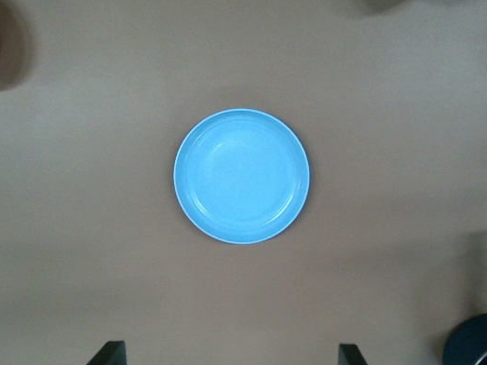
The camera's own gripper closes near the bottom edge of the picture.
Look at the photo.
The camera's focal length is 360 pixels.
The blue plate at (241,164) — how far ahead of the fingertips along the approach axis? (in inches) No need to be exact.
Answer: roughly 16 inches
